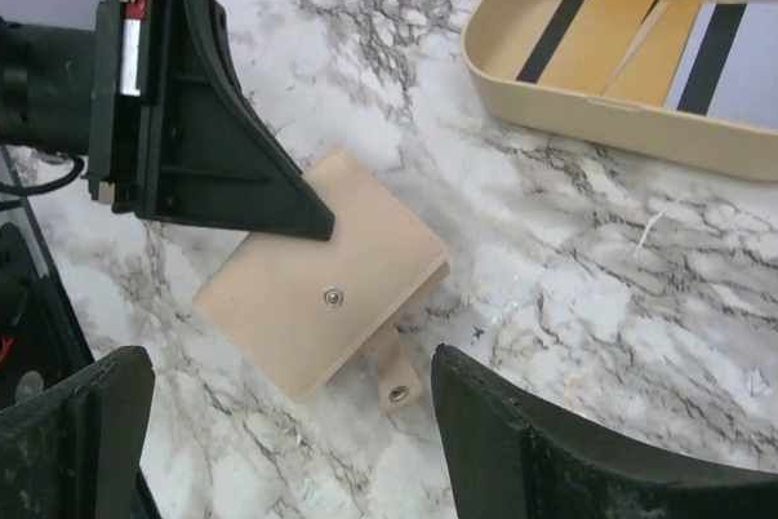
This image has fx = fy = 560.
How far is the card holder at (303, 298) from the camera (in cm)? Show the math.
Actual size: about 10.2 cm
Edges: (273, 381), (422, 221)
Apparent size = sqrt((422 - 273)^2 + (381 - 221)^2) = 219 px
Depth = focal length * actual size / apparent size = 560 * 10.2 / 219 = 26.1 cm
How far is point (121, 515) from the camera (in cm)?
12.5
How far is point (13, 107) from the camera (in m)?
0.239
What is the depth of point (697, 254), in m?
0.252
